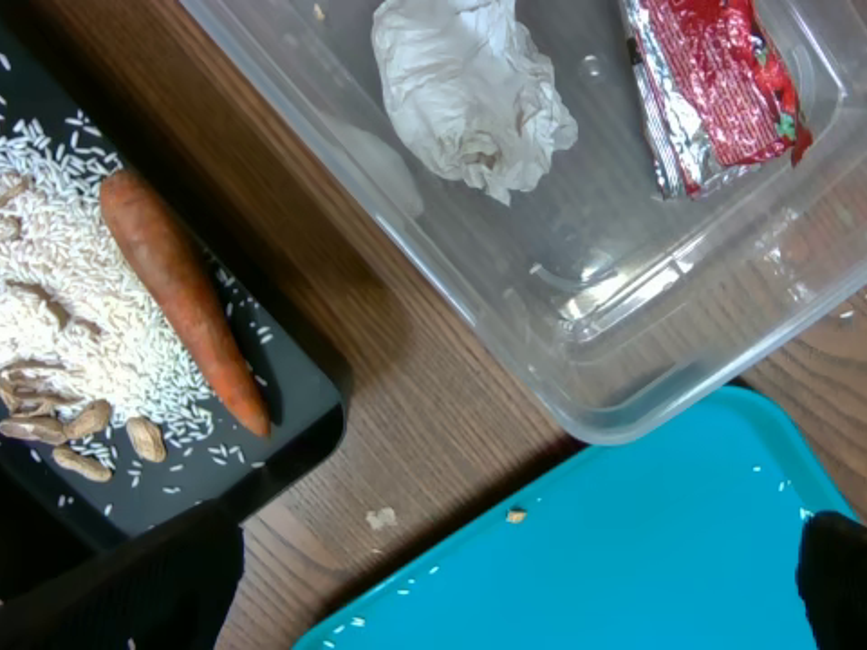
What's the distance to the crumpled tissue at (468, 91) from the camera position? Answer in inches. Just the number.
8.3
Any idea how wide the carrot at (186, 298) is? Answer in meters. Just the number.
0.022
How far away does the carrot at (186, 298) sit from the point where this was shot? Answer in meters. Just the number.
0.245
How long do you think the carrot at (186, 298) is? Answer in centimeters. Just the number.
11.6
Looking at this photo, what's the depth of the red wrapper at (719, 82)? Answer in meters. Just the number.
0.218
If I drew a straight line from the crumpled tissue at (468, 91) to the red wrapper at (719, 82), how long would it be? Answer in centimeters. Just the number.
9.3
